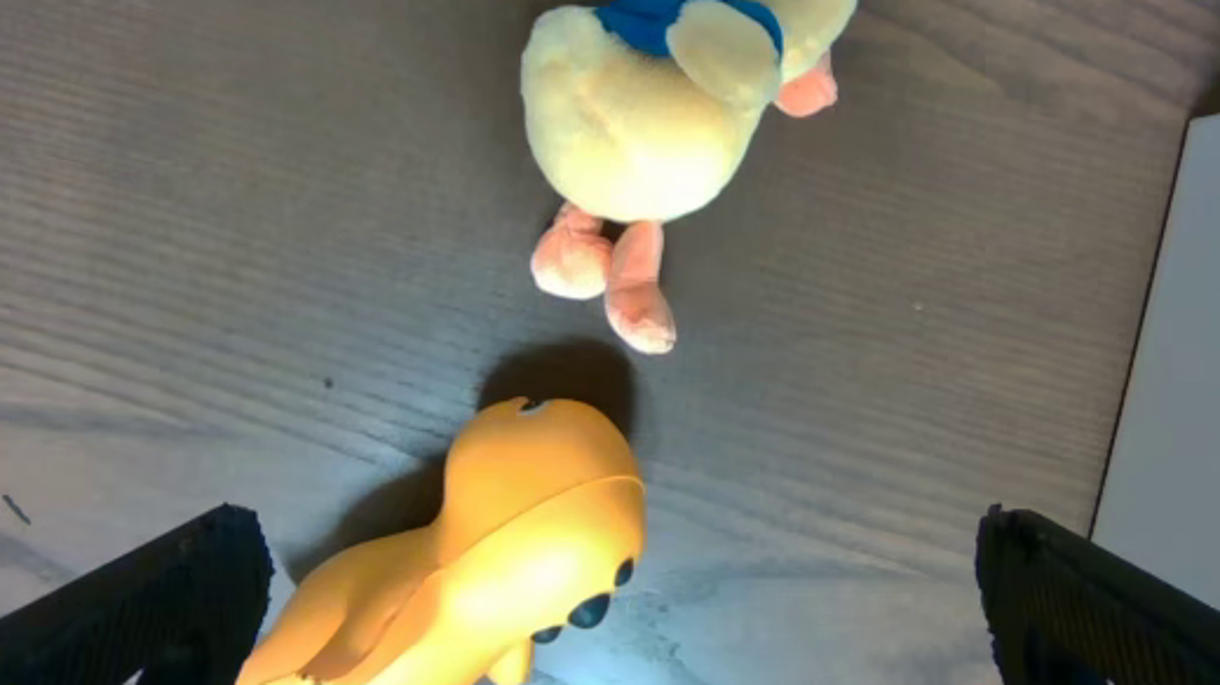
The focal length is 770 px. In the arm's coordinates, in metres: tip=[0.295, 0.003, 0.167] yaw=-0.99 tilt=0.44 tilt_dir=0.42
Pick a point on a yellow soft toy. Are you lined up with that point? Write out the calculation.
Yellow soft toy: at (660, 69)
Going straight down, the gripper lands at: (574, 365)
Offset right in the image ≈ 0.020 m
Offset up in the image ≈ 0.089 m
Image right, in the arm's axes = (cos(yaw), sin(yaw)) = (cos(-0.99), sin(-0.99)) = (0.549, -0.836)
Image up, in the arm's axes = (-sin(yaw), cos(yaw)) = (0.836, 0.549)
Move = offset right × image right + offset up × image up = 0.020 × (0.549, -0.836) + 0.089 × (0.836, 0.549) = (0.085, 0.032) m
Target = tip + move = (0.295, 0.003) + (0.085, 0.032) = (0.380, 0.035) m
Length of the move = √(0.085² + 0.032²) = 0.091 m
Lined up (within 0.02 m)? 0.091 ≥ 0.02, so no
